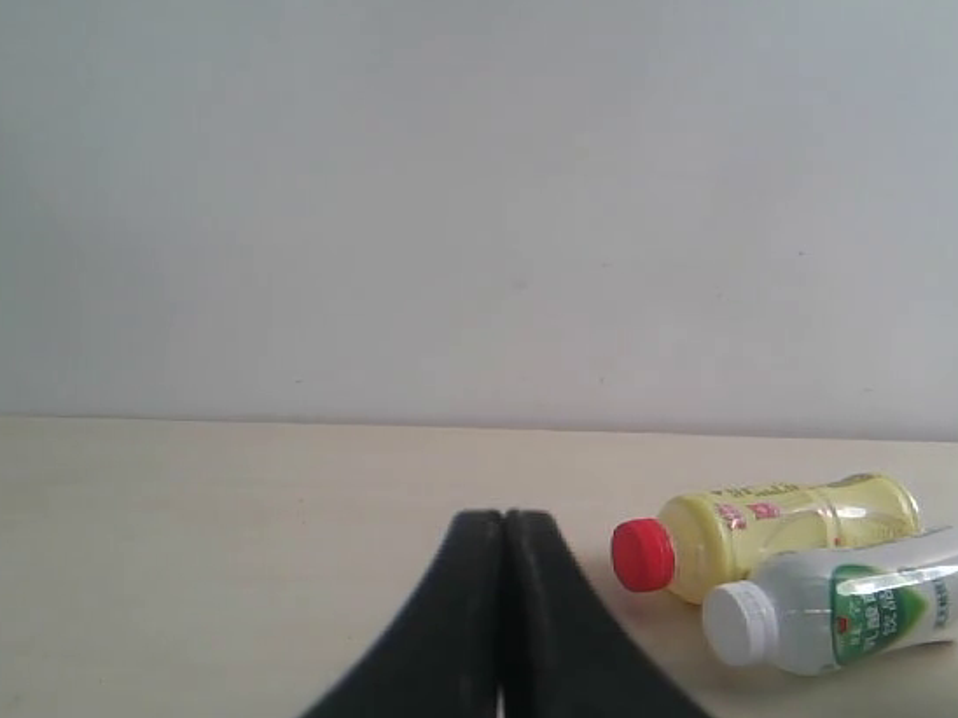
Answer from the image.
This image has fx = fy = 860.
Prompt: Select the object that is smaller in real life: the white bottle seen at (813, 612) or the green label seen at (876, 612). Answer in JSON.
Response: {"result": "green label"}

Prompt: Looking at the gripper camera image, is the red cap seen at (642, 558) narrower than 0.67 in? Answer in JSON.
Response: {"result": false}

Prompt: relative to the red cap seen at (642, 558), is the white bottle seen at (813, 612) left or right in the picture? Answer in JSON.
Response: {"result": "right"}

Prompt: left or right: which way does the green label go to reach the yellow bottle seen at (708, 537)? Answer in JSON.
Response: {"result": "left"}

